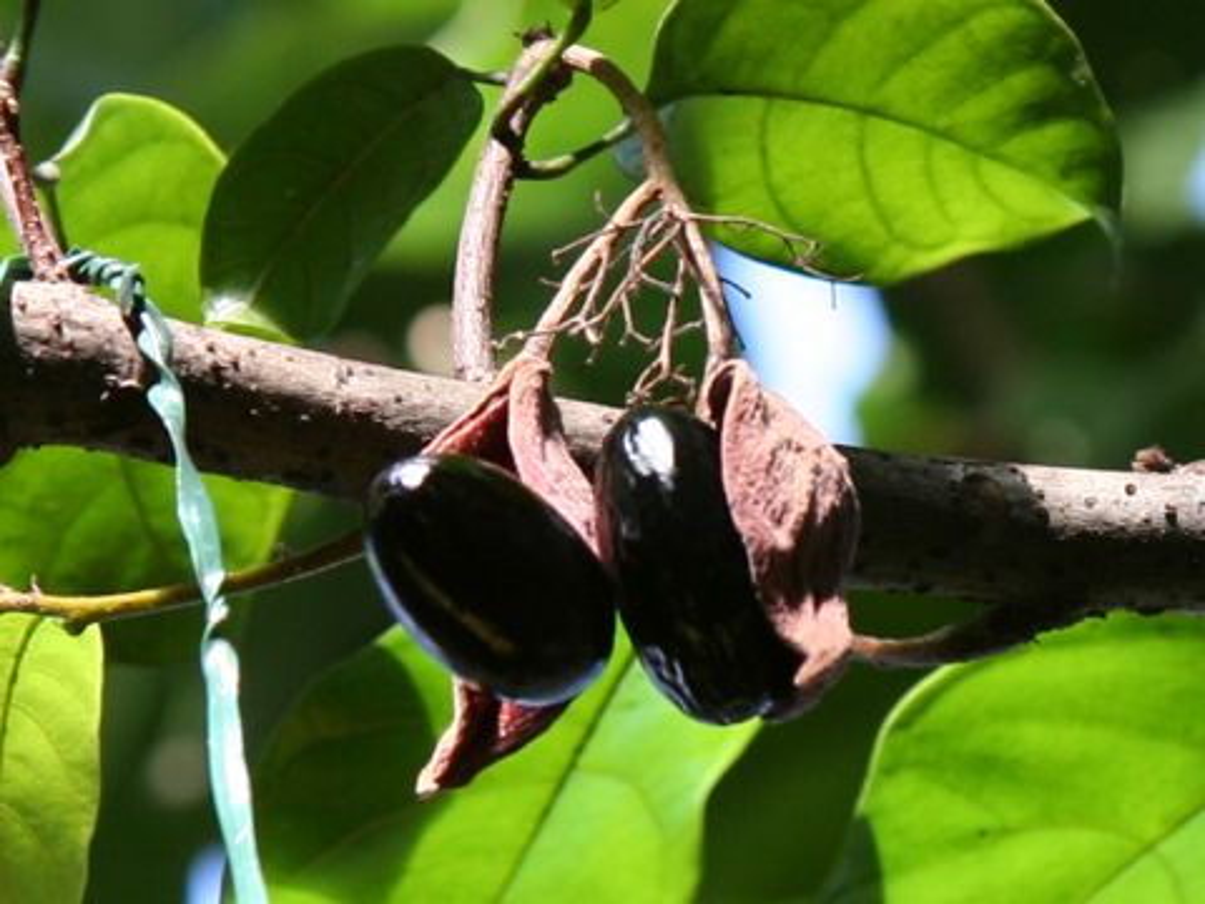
How much more distant than pixel x=523, y=523 is the smaller twig at pixel x=490, y=227 (inches)? Leave out the unit.
1.7
Estimate the distance that separates pixel x=523, y=523 and pixel x=48, y=714. In inches, please. Leave out the unit.
3.4
Quick one: depth of the shiny black fruit at pixel x=686, y=568 (inches)? Leave out the unit.
10.1
